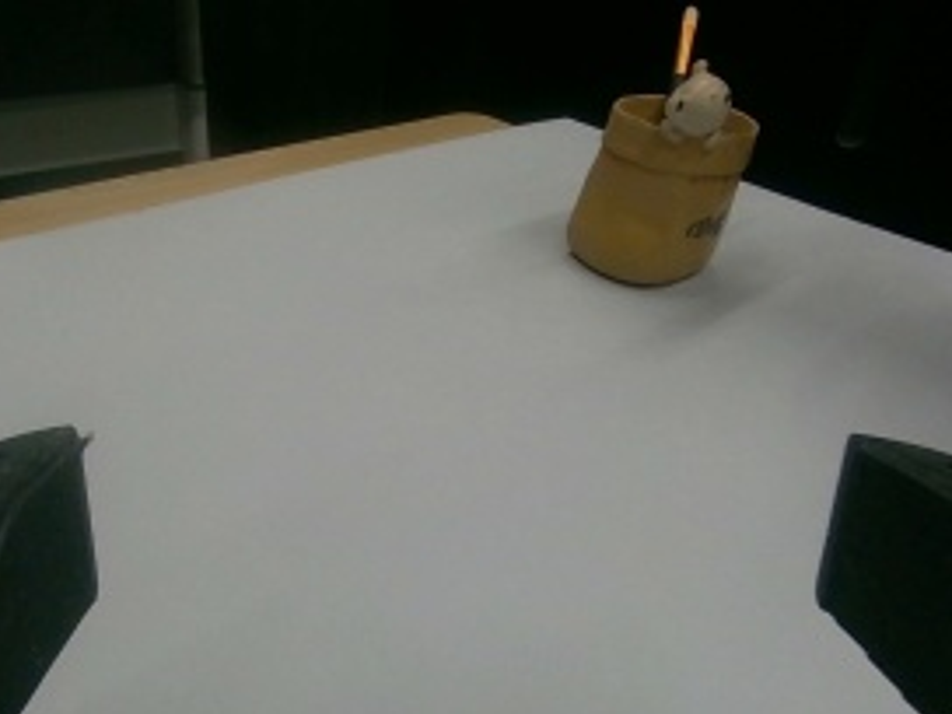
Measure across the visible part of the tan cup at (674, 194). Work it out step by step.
Actual span: about 7.1 cm
Opposite edges: (595, 164), (726, 214)
Apparent span = sqrt((726 - 595)^2 + (214 - 164)^2) = 140 px
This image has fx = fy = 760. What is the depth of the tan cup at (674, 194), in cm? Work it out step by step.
Depth = focal length * actual span / apparent span = 760 * 7.1 / 140 = 38.5 cm
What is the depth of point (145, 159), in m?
1.772
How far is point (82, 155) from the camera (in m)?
1.684
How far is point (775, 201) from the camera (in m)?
0.527
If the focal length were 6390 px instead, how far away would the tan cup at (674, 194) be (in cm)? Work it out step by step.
Depth = focal length * actual span / apparent span = 6390 * 7.1 / 140 = 324.1 cm
